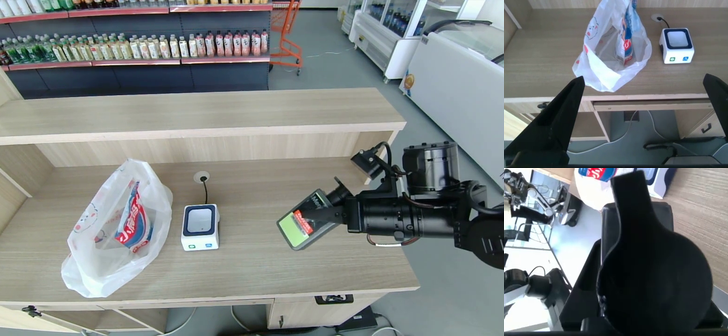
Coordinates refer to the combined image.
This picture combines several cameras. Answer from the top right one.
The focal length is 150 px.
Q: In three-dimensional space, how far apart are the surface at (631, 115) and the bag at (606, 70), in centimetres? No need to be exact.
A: Just about 77 cm.
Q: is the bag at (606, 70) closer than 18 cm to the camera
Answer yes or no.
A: No.
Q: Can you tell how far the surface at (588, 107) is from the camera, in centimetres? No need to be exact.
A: 53 cm or so.
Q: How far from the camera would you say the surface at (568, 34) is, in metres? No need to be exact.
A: The surface at (568, 34) sits about 0.60 m away.
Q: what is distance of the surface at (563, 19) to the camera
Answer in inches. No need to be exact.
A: Maybe 26 in.
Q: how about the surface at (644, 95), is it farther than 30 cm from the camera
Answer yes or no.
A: Yes.
